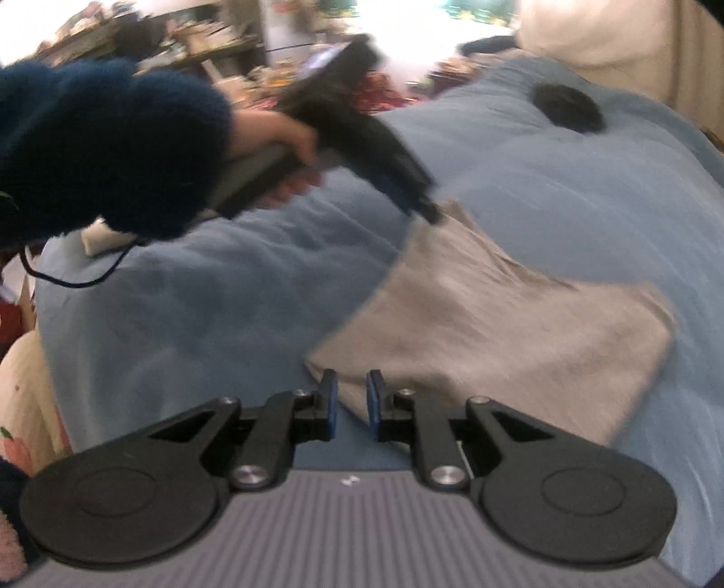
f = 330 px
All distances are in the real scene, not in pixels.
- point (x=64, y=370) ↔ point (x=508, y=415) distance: 28 cm
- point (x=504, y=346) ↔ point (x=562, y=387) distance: 4 cm
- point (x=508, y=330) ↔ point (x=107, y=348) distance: 27 cm
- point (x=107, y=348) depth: 20 cm
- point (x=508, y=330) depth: 19 cm
